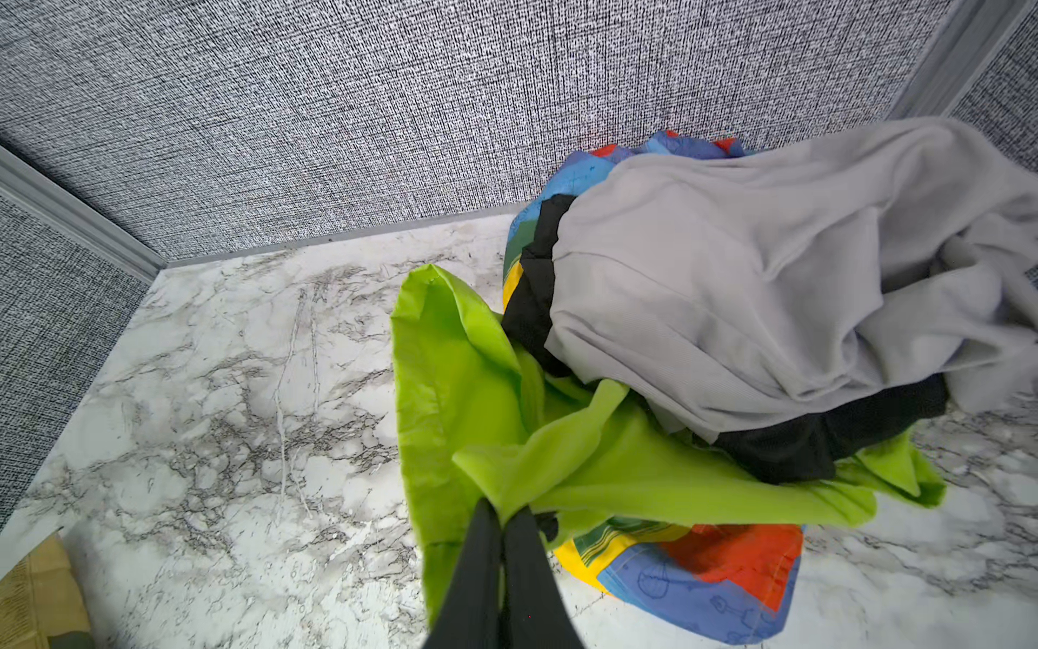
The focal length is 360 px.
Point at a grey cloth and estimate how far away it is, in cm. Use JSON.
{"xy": [769, 285], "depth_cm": 20.1}
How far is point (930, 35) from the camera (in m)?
0.386
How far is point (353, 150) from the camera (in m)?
0.524
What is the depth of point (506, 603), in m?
0.068
